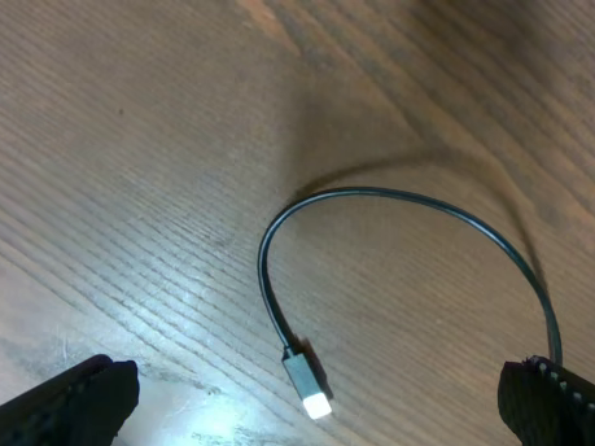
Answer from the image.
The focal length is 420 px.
The camera sees the plug at a depth of 239 millimetres.
Measured sideways from the fingers, the position of the plug is 8 millimetres left.
